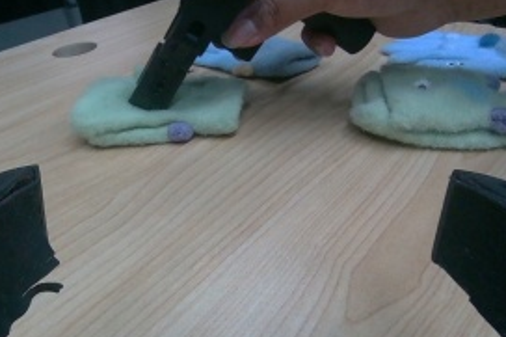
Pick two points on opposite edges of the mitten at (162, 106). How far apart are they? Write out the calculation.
True span ≈ 11.4 cm
Endpoints: (70, 111), (245, 102)
Span in the image = √((245 − 70)² + (111 − 102)²) = 175 px
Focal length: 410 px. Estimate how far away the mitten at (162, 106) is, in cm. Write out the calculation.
Distance = focal length × true span ÷ span in the image = 410 × 11.4 ÷ 175 = 26.7 cm
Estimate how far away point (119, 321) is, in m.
0.153
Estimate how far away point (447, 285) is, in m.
0.152
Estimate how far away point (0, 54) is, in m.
0.460
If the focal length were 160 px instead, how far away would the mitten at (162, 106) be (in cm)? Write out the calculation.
Distance = focal length × true span ÷ span in the image = 160 × 11.4 ÷ 175 = 10.4 cm
